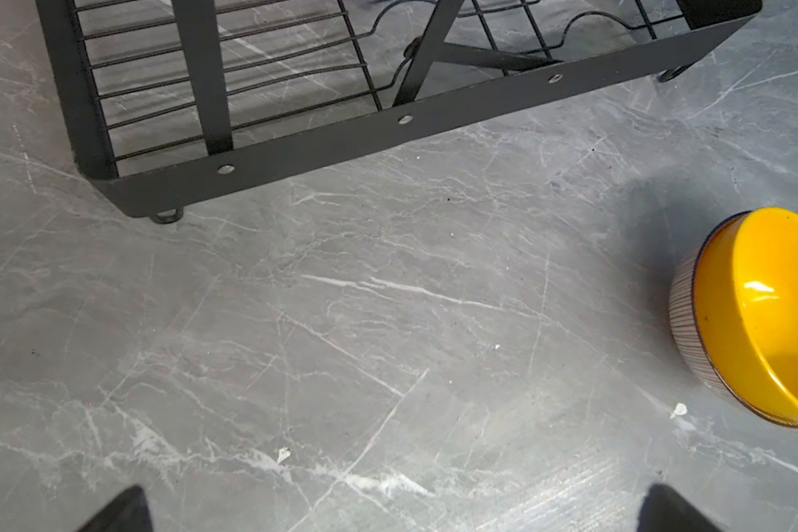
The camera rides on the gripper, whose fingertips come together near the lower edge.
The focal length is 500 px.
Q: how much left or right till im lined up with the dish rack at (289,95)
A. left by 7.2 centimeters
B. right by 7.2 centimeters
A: A. left by 7.2 centimeters
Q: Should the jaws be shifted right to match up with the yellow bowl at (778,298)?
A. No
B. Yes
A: B. Yes
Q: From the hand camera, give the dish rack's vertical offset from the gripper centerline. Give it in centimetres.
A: up by 1.5 centimeters
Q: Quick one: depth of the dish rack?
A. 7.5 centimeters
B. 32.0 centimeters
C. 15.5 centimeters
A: B. 32.0 centimeters
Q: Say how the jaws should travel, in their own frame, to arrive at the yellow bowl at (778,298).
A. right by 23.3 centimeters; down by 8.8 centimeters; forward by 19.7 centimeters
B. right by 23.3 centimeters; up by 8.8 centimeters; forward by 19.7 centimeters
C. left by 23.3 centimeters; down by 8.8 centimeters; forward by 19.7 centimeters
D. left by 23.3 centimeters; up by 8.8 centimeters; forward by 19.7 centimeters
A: A. right by 23.3 centimeters; down by 8.8 centimeters; forward by 19.7 centimeters
